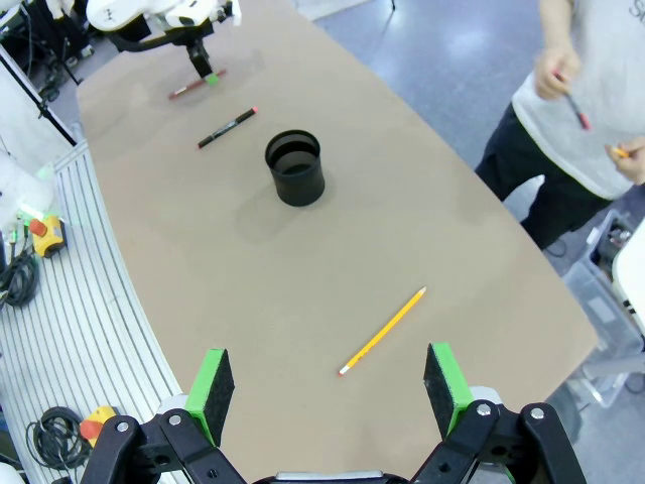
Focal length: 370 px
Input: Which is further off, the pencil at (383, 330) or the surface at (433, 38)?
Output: The surface at (433, 38).
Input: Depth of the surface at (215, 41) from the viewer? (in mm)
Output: ~773 mm.
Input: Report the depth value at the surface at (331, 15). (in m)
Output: ~2.153 m.
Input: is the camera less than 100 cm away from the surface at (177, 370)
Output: Yes.
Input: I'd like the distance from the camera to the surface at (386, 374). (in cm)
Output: ~49.8 cm.
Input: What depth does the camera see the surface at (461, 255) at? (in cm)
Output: ~54.9 cm.
